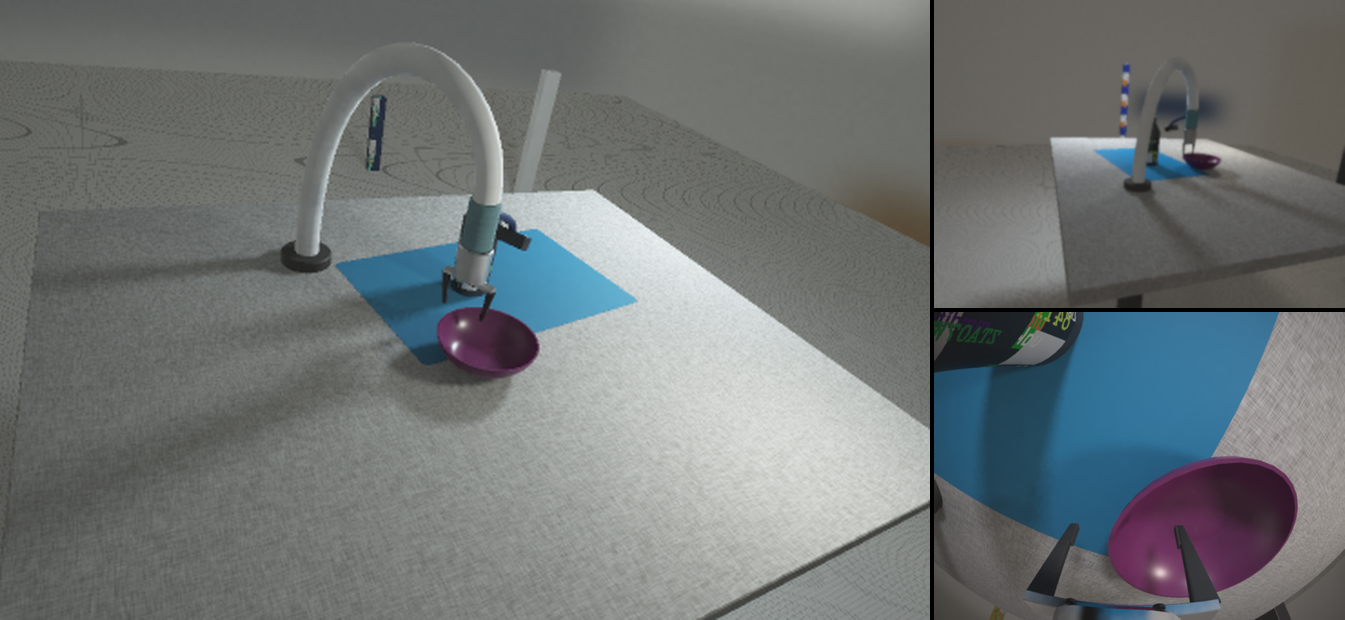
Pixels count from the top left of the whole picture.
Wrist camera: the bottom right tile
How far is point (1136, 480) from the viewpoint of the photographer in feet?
0.529

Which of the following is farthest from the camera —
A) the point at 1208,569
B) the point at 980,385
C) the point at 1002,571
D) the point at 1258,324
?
the point at 1002,571

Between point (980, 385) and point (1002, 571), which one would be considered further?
point (1002, 571)

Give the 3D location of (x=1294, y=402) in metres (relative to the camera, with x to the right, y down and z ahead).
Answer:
(0.137, -0.056, 0.127)

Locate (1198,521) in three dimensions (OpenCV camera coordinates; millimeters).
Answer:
(56, 53, 176)

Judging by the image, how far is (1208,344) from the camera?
11.3 cm

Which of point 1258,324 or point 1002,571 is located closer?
point 1258,324

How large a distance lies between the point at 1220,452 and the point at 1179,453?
3.5 cm

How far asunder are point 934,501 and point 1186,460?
33.5 centimetres

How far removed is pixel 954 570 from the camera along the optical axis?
29.3 centimetres

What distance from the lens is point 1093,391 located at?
0.130m

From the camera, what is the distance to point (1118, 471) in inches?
6.21

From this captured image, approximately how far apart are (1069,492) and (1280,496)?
0.603 feet

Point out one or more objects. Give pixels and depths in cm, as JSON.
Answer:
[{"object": "bowl", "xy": [1215, 519], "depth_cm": 17.5}]

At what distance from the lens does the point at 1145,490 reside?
111 mm

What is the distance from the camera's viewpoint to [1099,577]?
0.228 metres

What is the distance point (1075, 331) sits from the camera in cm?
10.3

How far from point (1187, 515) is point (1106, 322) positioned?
17.2cm
